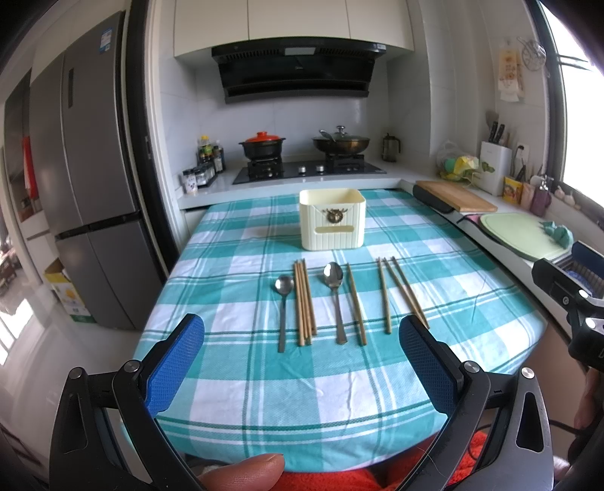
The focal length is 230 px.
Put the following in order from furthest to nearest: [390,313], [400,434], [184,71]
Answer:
[184,71] → [390,313] → [400,434]

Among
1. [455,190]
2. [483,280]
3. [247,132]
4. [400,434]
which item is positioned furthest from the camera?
[247,132]

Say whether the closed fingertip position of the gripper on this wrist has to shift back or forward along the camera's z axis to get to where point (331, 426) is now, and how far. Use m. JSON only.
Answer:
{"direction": "forward", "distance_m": 0.100}

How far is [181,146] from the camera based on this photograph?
3.177ft

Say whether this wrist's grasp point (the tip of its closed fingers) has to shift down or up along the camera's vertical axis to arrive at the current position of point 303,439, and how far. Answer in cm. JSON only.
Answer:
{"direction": "down", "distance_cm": 19.9}

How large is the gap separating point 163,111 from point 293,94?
2.543 feet

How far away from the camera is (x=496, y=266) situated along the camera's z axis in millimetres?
467

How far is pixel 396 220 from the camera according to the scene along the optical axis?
72.7 centimetres

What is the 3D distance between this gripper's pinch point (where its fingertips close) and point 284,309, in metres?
0.307

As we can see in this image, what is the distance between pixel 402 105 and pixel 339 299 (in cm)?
132.9

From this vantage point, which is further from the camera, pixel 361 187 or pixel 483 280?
pixel 361 187

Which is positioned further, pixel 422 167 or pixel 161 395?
pixel 422 167

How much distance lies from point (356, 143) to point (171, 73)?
3.274ft

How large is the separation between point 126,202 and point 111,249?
0.989 feet

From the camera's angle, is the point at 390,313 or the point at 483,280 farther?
the point at 483,280

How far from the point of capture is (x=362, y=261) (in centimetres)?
54.4

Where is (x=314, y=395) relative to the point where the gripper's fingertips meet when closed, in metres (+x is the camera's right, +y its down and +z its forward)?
(0.020, 0.162, 0.142)

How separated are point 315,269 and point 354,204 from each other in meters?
0.177

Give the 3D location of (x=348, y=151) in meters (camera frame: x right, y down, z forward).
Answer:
(0.245, -0.504, 1.098)

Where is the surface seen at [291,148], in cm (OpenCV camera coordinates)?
(-5.5, -65.5, 140.9)

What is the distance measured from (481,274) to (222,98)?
1.565 m

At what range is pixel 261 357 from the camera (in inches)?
13.14

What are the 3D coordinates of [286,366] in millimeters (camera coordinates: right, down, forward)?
(-20, 174, 318)

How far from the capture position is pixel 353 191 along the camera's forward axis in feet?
2.056

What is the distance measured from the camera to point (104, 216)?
838 millimetres

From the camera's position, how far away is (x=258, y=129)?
1.323 meters

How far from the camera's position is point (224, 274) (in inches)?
20.82
